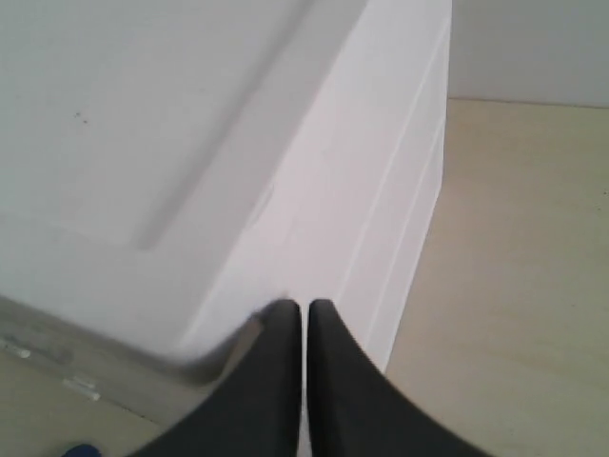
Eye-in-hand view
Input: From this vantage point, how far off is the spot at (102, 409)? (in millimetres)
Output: 341 mm
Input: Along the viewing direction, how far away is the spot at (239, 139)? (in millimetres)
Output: 118 mm
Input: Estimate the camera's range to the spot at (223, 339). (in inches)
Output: 3.9 in
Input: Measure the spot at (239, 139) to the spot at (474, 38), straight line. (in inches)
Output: 13.8 in
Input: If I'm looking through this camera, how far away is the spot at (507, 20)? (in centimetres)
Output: 37.9 cm
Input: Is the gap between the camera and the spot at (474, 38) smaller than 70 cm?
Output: yes
